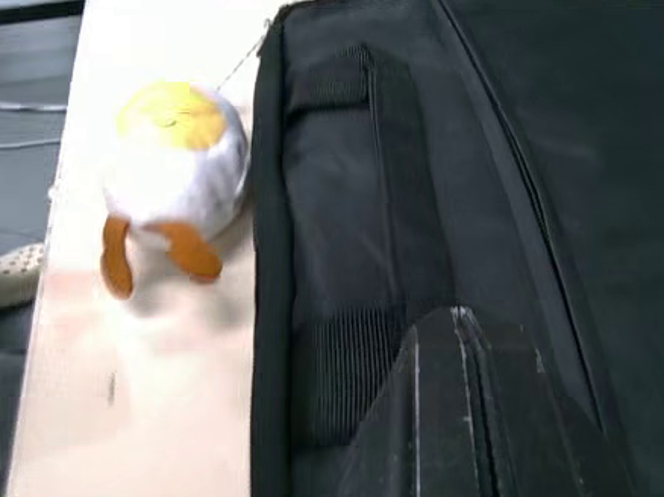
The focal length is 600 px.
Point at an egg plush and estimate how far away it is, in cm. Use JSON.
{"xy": [176, 162], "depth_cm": 23.3}
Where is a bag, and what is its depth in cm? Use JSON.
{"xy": [575, 370], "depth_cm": 19.8}
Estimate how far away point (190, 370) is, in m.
0.205
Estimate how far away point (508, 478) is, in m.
0.061
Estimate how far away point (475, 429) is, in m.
0.066
